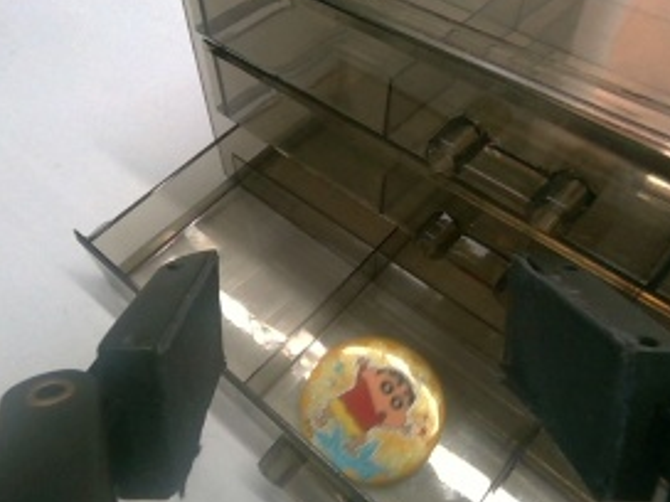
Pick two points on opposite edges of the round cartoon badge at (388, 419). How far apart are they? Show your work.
Actual size ≈ 4.2 cm
Opposite edges: (324, 360), (427, 455)
Size in the image = √((427 − 324)² + (455 − 360)²) = 140 px
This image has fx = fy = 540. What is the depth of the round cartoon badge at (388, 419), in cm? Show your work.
Depth = focal length × actual size / size in the image = 540 × 4.2 / 140 = 16.2 cm
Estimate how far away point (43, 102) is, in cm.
26.6
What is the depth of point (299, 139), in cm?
17.2
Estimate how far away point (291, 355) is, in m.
0.18
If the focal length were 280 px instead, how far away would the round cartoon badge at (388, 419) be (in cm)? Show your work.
Depth = focal length × actual size / size in the image = 280 × 4.2 / 140 = 8.4 cm
